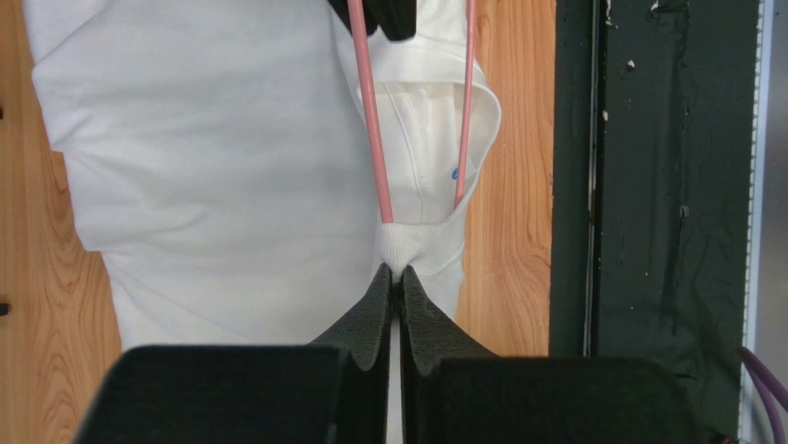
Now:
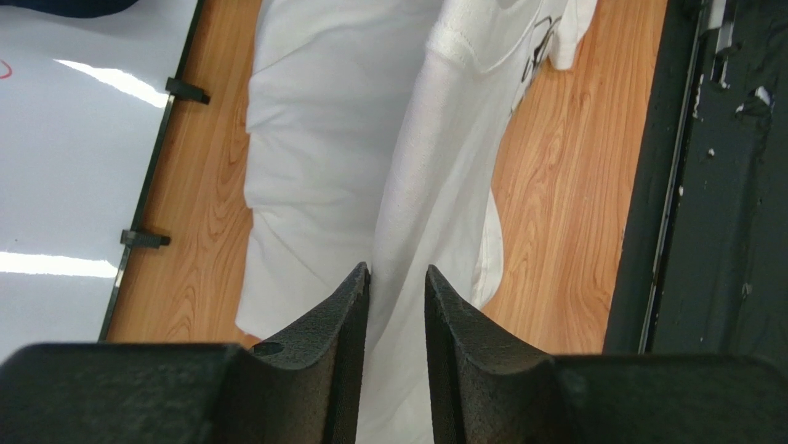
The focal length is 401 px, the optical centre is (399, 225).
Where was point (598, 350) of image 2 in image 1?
[545, 310]
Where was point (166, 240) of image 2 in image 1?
[5, 308]
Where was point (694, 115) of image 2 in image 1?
[608, 22]
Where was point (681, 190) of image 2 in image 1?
[605, 114]
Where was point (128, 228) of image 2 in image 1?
out of view
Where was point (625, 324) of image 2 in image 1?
[568, 276]
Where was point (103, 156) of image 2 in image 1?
out of view
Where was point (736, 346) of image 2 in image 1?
[680, 273]
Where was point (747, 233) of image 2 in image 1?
[678, 149]
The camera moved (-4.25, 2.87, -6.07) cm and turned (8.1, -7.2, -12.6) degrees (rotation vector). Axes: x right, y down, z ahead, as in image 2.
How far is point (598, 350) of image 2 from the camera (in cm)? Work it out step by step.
In image 1: (545, 310)
Lens distortion: small
With the camera's turn undone = (545, 310) rotated by (-8.1, 7.2, 12.6) degrees = (582, 417)
Disparity in y = 417 - 350 = 67 px
Pixels from centre = 417 - 225 = 192 px
Depth = (focal length * move down - pixels from centre * move ahead) / disparity = (401 * 2.87 - 192 * (-6.07)) / 67 = (1150.87 - (-1165.44)) / 67 = 2316.31 / 67 = 34.6 cm
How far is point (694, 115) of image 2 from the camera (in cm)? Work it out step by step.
In image 1: (608, 22)
Lens distortion: small
With the camera's turn undone = (608, 22) rotated by (-8.1, 7.2, 12.6) degrees = (699, 131)
Disparity in y = 131 - 115 = 16 px
Pixels from centre = 131 - 225 = -94 px
Depth = (focal length * move down - pixels from centre * move ahead) / disparity = (401 * 2.87 - (-94) * (-6.07)) / 16 = (1150.87 - 570.58) / 16 = 580.29 / 16 = 36.3 cm
